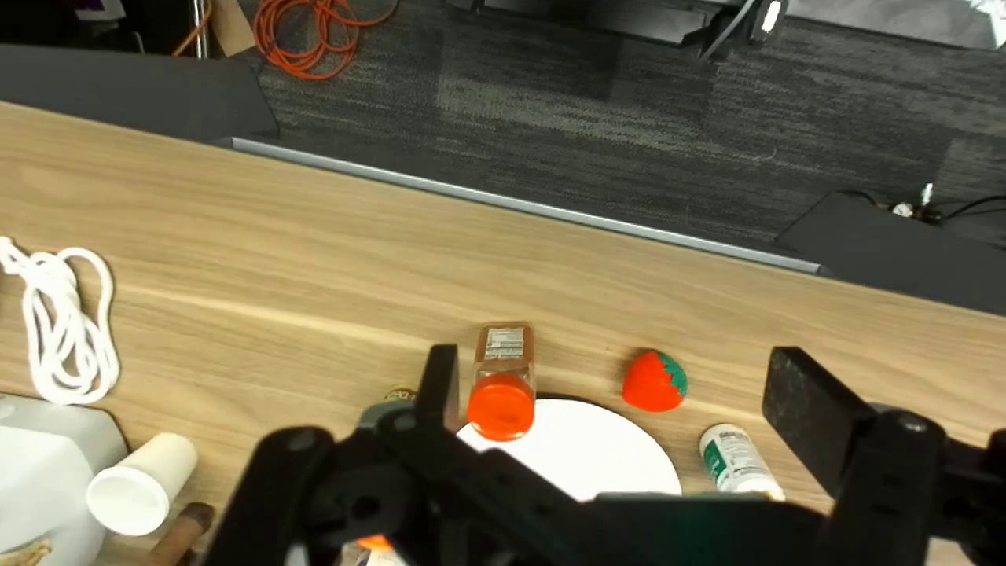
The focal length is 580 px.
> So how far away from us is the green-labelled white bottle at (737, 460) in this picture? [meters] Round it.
0.43 m
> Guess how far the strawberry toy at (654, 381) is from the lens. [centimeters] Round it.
43 cm
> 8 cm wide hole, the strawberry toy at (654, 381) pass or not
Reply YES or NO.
YES
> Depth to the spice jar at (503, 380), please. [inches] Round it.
14 in
